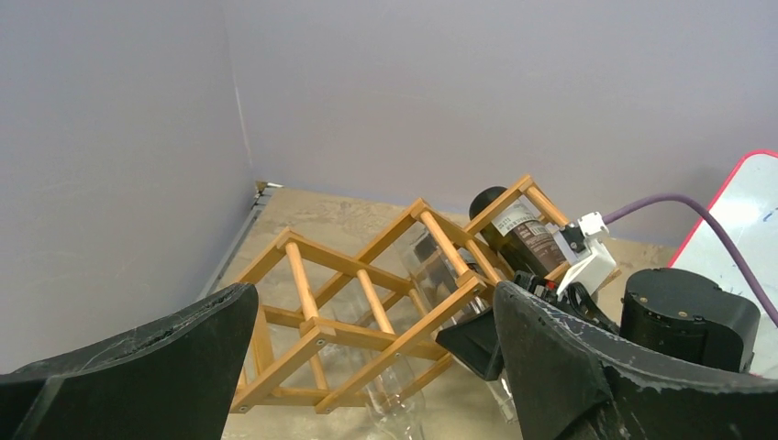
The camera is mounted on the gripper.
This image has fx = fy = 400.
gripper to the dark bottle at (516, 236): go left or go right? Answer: Right.
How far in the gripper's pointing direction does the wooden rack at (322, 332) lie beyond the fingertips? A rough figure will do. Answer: Approximately 0.07 m.
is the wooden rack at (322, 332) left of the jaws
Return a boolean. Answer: True
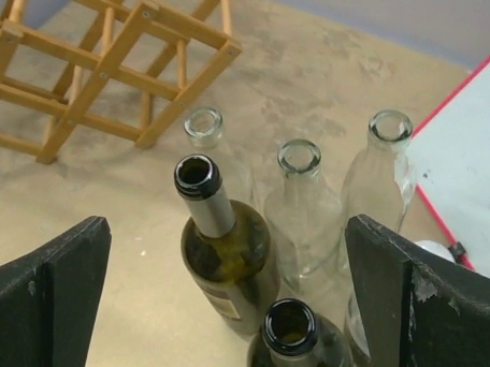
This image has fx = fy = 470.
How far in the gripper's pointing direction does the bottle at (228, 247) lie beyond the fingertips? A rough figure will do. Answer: Approximately 0.09 m.
